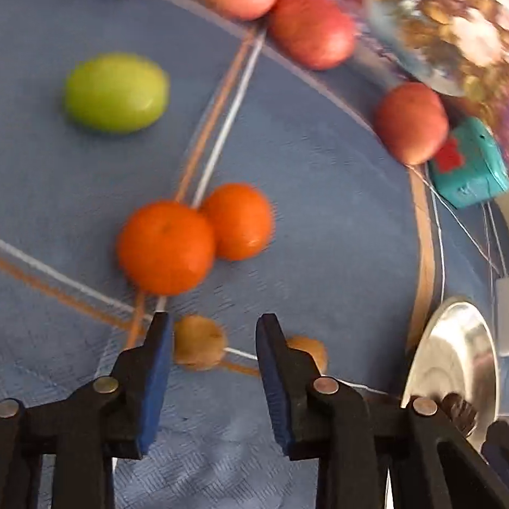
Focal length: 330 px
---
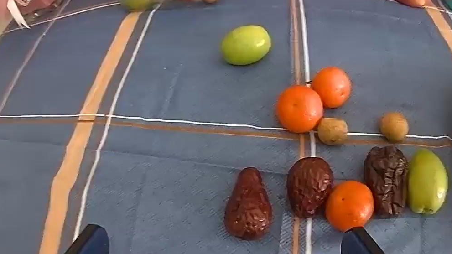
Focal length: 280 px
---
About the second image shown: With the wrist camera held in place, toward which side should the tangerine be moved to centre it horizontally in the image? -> left
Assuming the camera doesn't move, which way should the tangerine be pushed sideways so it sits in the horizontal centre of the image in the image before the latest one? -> right
